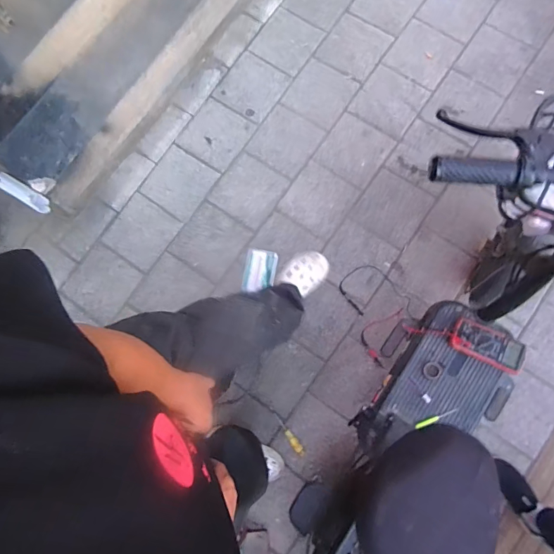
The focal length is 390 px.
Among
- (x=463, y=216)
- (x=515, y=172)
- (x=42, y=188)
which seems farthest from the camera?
(x=463, y=216)

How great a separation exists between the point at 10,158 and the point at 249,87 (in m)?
0.826

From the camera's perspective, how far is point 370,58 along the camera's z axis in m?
1.478

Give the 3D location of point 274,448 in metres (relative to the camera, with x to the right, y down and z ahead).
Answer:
(-0.007, 0.585, 1.318)

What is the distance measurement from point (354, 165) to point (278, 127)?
30.3cm

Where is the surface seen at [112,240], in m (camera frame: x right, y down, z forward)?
(-0.575, -0.127, 1.385)

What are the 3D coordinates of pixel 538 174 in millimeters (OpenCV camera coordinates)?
(320, -124, 485)

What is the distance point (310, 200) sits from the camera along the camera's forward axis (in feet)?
4.544

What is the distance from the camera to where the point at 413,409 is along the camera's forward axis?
99.0cm

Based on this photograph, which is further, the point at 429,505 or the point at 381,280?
the point at 381,280

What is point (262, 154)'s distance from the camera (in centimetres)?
141.0

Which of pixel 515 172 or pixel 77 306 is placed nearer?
pixel 515 172

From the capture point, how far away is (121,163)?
1375 mm

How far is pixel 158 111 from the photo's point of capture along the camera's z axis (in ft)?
4.604

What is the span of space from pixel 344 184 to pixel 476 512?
1.042 metres

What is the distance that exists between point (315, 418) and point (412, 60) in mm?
1336

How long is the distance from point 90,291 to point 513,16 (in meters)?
1.857

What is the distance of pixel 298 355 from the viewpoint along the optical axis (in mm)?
1318

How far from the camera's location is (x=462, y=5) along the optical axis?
5.011 ft

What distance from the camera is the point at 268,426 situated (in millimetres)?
1333

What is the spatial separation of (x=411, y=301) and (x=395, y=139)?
1.905 feet

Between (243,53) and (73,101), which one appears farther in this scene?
(243,53)

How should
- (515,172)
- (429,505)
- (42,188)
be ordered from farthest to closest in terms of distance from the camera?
1. (42,188)
2. (429,505)
3. (515,172)
